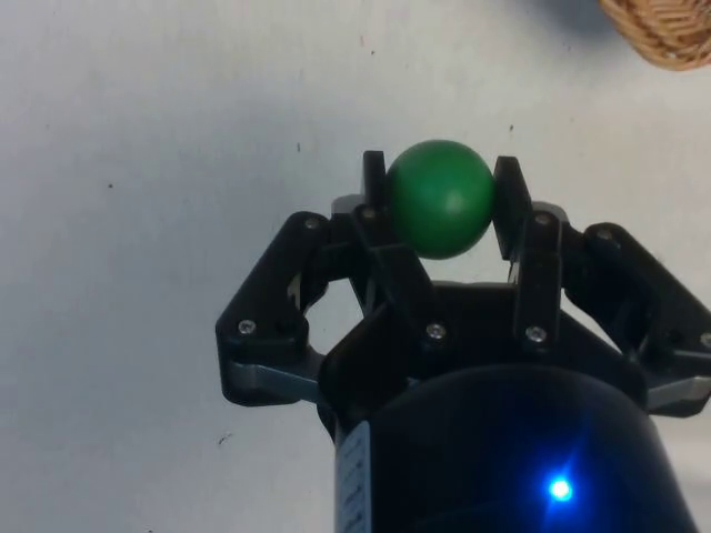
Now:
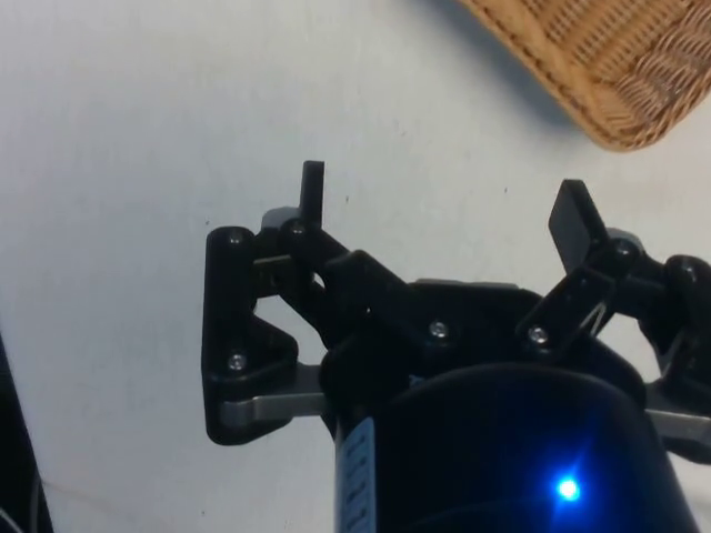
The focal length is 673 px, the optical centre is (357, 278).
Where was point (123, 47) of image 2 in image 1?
out of view
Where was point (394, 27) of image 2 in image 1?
out of view
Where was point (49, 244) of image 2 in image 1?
out of view
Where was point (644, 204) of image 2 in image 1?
[695, 140]
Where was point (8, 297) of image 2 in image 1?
out of view
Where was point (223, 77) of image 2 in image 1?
out of view
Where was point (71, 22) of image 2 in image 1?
out of view
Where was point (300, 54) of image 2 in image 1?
out of view
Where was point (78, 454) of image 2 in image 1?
out of view
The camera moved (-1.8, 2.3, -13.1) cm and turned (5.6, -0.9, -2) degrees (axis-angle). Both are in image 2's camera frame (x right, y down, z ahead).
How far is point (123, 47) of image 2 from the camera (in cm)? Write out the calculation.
In image 1: out of view, so can't triangulate
Depth by eye ≈ 47.6 cm
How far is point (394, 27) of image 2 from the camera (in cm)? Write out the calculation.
In image 1: out of view, so can't triangulate
Depth by eye ≈ 47.5 cm
